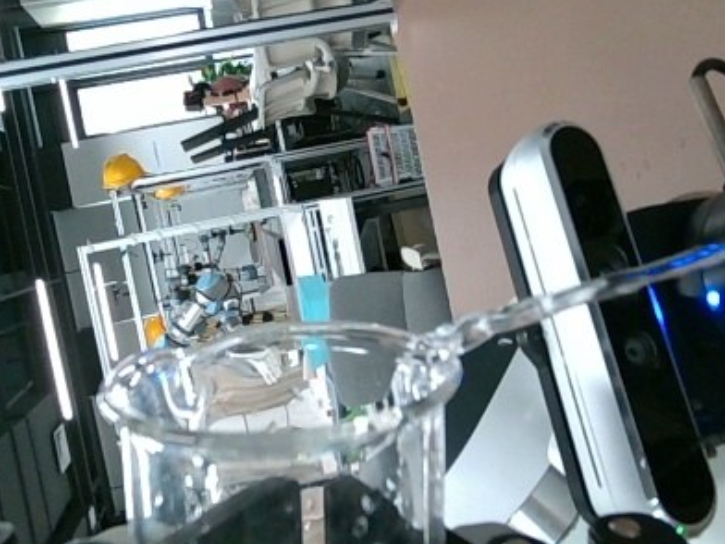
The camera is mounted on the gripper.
| the spot at [300, 393] distance from lens | 13.2 cm. |
| the spot at [498, 145] vs the spot at [500, 173] depth delta | 76.5 cm. |
| depth reading for the spot at [614, 422] | 19.2 cm. |
| the spot at [376, 21] observed depth | 130.9 cm. |
| the spot at [672, 493] distance from viewpoint | 18.4 cm. |
| point-to-point distance the spot at [300, 393]–the spot at [672, 493] | 10.9 cm. |
